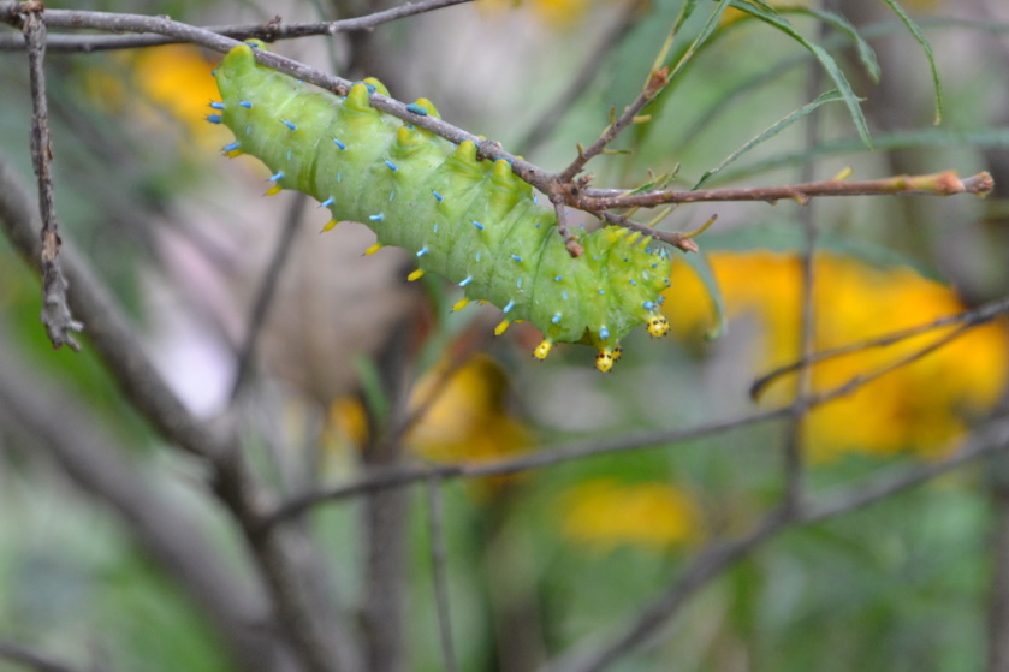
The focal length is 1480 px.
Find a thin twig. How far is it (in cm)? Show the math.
Pixel: (518, 463)
Edges: (271, 515), (784, 415)
Apparent size = sqrt((784 - 271)^2 + (515 - 415)^2) = 523 px
Actual size ≈ 12.5 cm
Depth = focal length * actual size / apparent size = 1480 * 12.5 / 523 = 35.4 cm
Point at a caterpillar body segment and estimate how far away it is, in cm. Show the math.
Pixel: (445, 208)
Edges: (215, 78), (663, 333)
Apparent size = sqrt((663 - 215)^2 + (333 - 78)^2) = 515 px
Actual size ≈ 10.1 cm
Depth = focal length * actual size / apparent size = 1480 * 10.1 / 515 = 29.0 cm
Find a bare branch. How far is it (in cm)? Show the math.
Pixel: (45, 180)
Edges: (33, 1), (59, 346)
Apparent size = sqrt((59 - 33)^2 + (346 - 1)^2) = 346 px
Actual size ≈ 5.6 cm
Depth = focal length * actual size / apparent size = 1480 * 5.6 / 346 = 24.0 cm
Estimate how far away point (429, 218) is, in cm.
29.0
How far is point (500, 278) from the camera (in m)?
0.288
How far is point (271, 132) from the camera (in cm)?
29.3
